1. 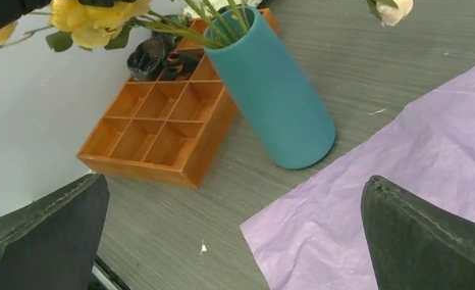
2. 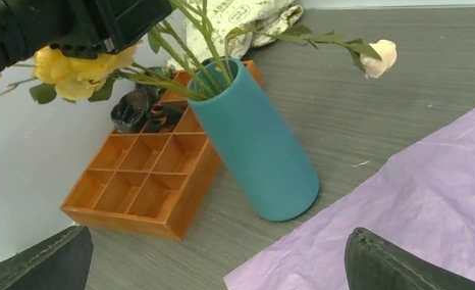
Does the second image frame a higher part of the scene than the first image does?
yes
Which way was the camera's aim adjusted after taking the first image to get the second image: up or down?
up
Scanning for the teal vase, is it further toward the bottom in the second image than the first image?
yes
